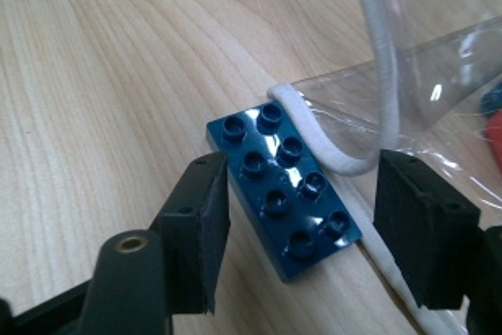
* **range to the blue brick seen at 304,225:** 12.1 cm.
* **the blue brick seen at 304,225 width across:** 3.1 cm.
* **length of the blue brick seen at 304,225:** 6.1 cm.
